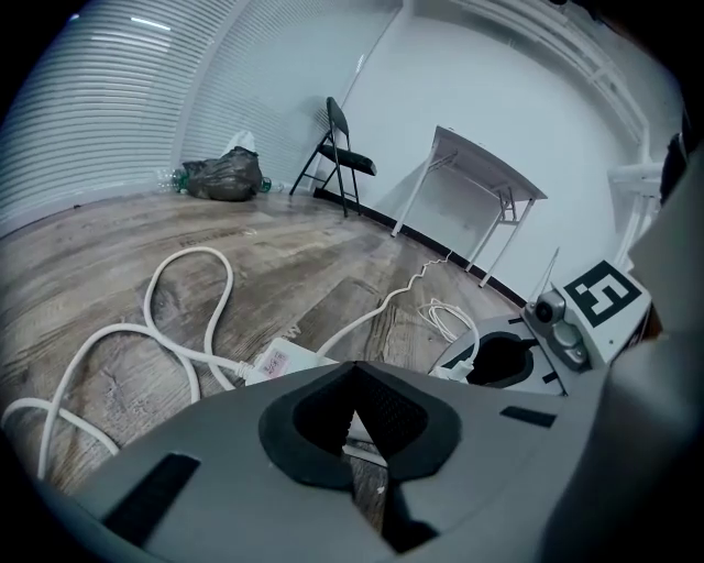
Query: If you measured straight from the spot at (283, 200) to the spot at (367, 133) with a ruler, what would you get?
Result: 1115 millimeters or so.
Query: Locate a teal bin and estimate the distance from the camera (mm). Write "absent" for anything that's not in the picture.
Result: absent
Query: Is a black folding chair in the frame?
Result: yes
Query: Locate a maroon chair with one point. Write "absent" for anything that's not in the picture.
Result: absent
